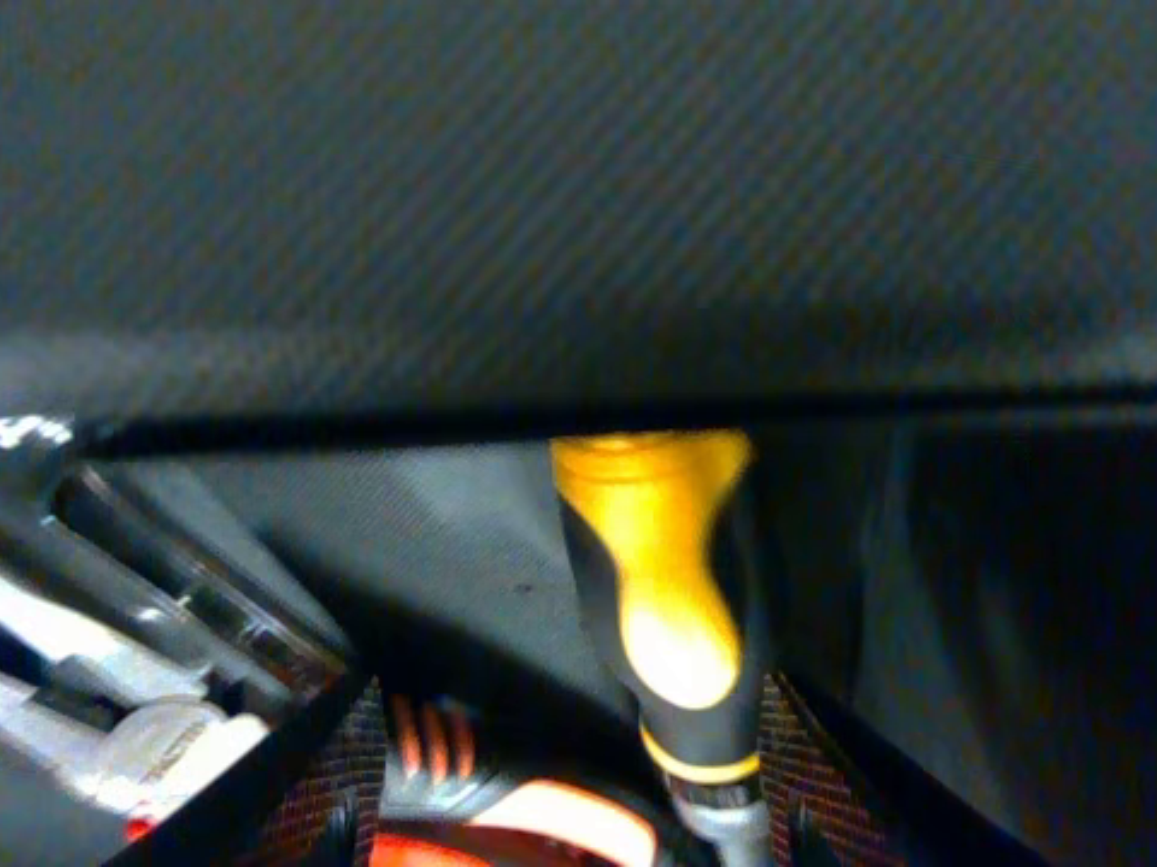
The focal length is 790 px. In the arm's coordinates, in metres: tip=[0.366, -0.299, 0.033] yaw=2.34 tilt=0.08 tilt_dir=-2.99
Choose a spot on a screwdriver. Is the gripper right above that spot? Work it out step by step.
Screwdriver: pixel (664, 552)
Spot straight below the gripper: (563, 553)
Error right in the picture ≈ 0.012 m
Error up in the picture ≈ 0.021 m
Picture right, in the arm's axes = (cos(yaw), sin(yaw)) = (cos(2.34), sin(2.34)) = (-0.696, 0.718)
Picture up, in the arm's axes = (-sin(yaw), cos(yaw)) = (-0.718, -0.696)
Move = error right × picture right + error up × picture up = 0.012 × (-0.696, 0.718) + 0.021 × (-0.718, -0.696) = (-0.023, -0.006) m
Goal = tip + move = (0.366, -0.299) + (-0.023, -0.006) = (0.343, -0.305) m
Distance to move = √((-0.023)² + (-0.006)²) = 0.024 m
Lined up (within 0.02 m)? 0.024 ≥ 0.02, so no
